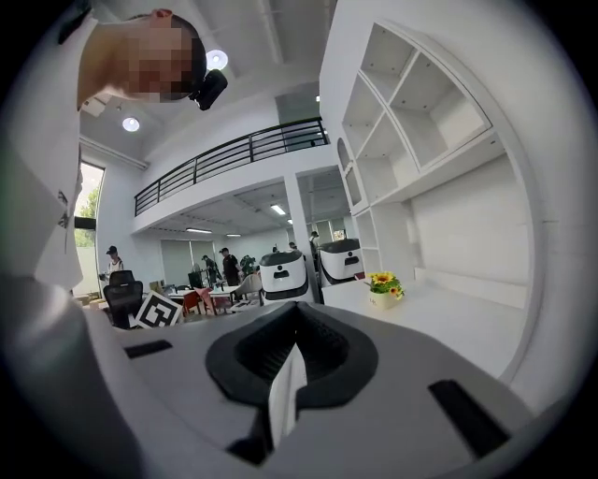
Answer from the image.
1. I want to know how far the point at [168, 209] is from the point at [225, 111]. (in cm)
285 centimetres
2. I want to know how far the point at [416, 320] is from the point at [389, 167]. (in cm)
86 centimetres
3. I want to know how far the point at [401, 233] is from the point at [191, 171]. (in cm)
402 centimetres
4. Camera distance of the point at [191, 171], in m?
2.72 metres
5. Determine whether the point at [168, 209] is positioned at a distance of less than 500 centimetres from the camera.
yes
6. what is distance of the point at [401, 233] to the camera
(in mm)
750 millimetres
